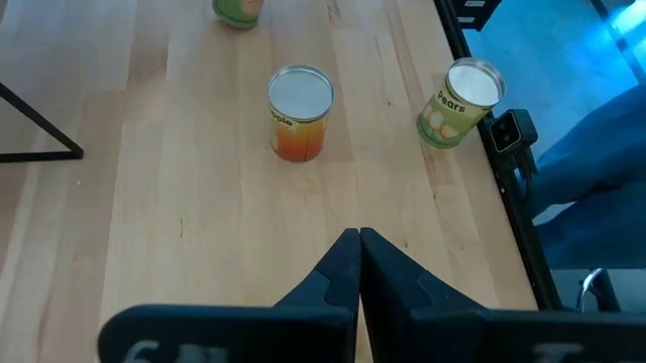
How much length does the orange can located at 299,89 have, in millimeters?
The true length of the orange can located at 299,89, not its pixel size, is 110 millimeters.
